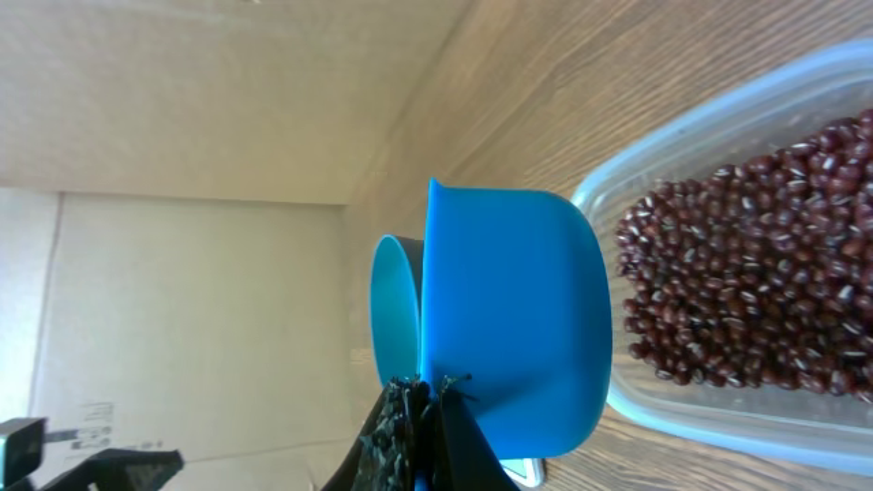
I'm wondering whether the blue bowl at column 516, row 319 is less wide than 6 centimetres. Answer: yep
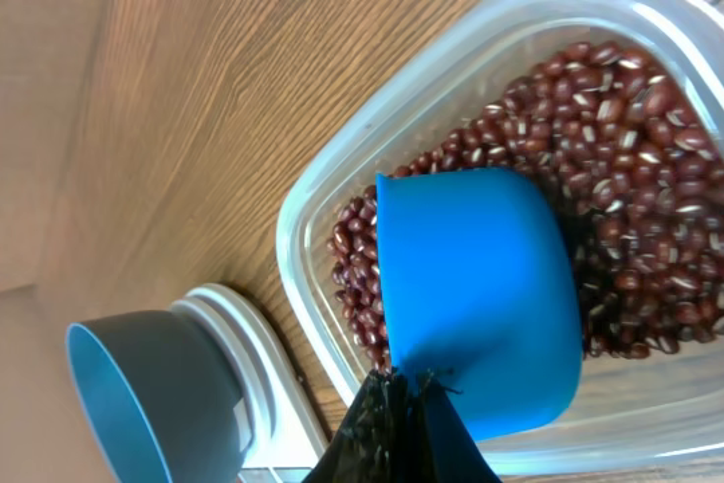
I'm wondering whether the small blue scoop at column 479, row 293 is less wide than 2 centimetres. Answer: nope
